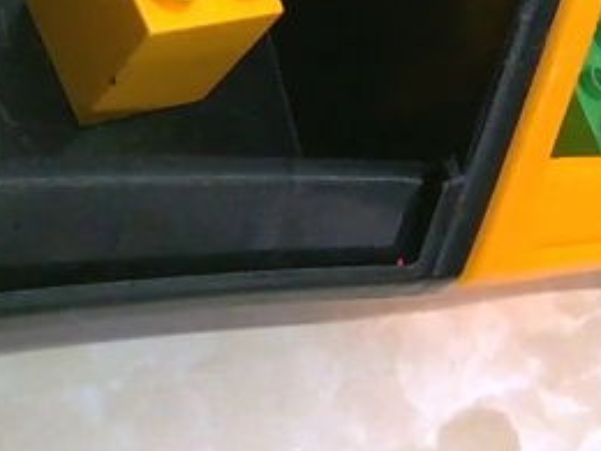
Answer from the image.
### How far into the scene is pixel (234, 95), counting from the camera?
1. 8.4 inches
2. 16.0 inches
1

### Camera-to-pixel (451, 350) range?
1. 19.3 inches
2. 42.3 inches
3. 4.0 inches
4. 8.8 inches
4

### Measure the straight-line distance from pixel (301, 244) to pixel (160, 213). Use inches.
1.2 inches

### For this photo, is pixel (160, 213) or pixel (246, 1) closer to the camera?
1. pixel (246, 1)
2. pixel (160, 213)
2

### How far away from the viewer does pixel (500, 40) sit?
1. 9.2 inches
2. 4.6 inches
3. 6.5 inches
4. 3.2 inches
3

### So how far away from us is pixel (301, 244) in this picture?
1. 3.9 inches
2. 6.5 inches
2

### What distance separates pixel (142, 387) from the camera?
1. 7.0 inches
2. 4.9 inches
1

